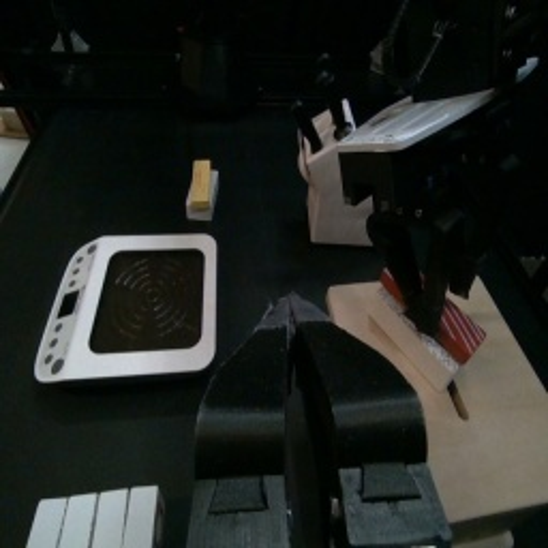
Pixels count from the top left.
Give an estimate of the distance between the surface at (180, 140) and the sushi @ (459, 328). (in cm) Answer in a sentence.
That's roughly 50.5cm.
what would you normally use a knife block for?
it's for storing kitchen knives safely and keeping them within reach.
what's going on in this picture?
a black gripper is over a dark table with a white-framed cooktop, a knife block, a wooden board and a few small items, while another dark gripper works over the board on the right.
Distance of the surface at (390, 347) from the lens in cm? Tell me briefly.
28.1cm.
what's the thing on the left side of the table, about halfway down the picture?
it's a portable cooktop with a white frame and a dark cooking surface.
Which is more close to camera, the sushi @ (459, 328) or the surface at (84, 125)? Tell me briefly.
The sushi @ (459, 328), by the look of it.
